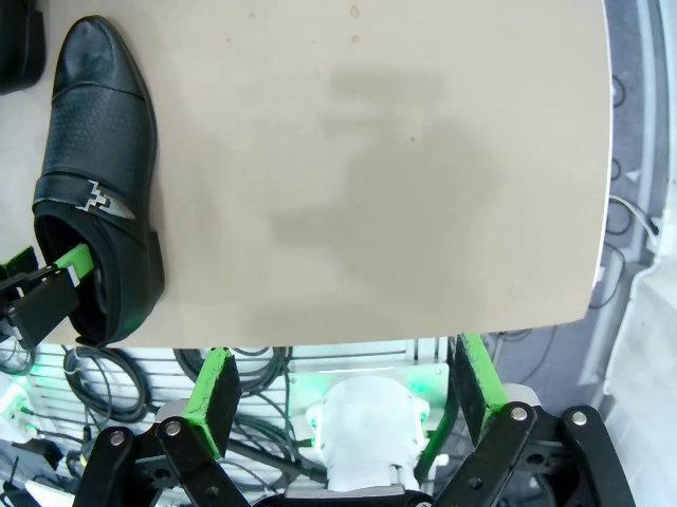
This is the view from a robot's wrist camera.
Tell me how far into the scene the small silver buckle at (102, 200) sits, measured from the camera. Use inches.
9.3 inches
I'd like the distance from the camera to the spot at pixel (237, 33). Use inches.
9.9 inches
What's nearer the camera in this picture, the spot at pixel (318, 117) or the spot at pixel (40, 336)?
The spot at pixel (40, 336)
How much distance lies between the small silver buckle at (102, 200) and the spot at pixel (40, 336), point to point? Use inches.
4.2 inches
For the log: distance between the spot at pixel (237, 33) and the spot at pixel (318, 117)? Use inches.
3.8 inches
